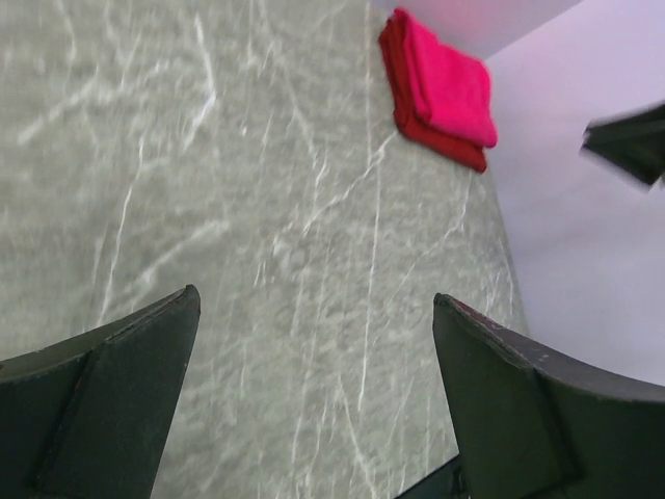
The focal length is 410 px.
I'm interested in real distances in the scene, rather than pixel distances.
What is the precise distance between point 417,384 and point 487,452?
0.449 metres

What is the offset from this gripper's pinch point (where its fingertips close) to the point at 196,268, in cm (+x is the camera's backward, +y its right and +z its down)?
(-20.7, -11.2, -0.3)

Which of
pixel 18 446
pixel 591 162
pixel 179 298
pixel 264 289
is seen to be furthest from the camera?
pixel 591 162

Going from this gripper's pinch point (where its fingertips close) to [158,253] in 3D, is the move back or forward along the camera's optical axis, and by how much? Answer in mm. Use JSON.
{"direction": "forward", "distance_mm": 187}

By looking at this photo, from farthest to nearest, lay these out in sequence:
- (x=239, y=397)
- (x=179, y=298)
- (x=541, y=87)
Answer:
(x=541, y=87) → (x=239, y=397) → (x=179, y=298)

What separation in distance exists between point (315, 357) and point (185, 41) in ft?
1.133

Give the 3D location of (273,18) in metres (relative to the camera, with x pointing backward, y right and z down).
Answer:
(-0.499, -0.071, -0.290)

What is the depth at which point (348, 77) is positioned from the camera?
577 millimetres

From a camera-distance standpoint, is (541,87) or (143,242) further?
(541,87)

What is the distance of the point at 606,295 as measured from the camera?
0.725 m

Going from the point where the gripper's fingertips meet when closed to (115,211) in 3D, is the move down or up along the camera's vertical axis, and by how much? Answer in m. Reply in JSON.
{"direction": "up", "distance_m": 0.050}

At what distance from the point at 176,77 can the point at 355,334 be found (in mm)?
326

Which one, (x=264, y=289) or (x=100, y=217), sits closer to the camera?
(x=100, y=217)

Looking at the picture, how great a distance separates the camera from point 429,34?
2.223ft

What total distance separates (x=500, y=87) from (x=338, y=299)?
669 millimetres

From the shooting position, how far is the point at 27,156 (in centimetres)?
28.8

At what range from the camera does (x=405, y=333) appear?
1.737ft

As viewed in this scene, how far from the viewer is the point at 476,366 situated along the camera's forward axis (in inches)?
4.10

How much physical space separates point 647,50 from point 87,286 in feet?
2.917

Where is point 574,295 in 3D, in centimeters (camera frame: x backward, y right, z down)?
(-76.1, 45.9, 8.2)

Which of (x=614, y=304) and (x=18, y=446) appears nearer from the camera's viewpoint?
(x=18, y=446)

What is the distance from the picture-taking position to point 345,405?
43.4cm

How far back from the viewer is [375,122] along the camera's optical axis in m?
0.597

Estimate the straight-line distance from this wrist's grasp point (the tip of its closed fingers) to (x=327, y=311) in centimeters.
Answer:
30.2

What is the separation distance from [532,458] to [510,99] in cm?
91.4

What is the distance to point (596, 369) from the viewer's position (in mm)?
84

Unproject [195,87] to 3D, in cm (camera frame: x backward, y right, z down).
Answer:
(-39.9, -13.3, -16.2)
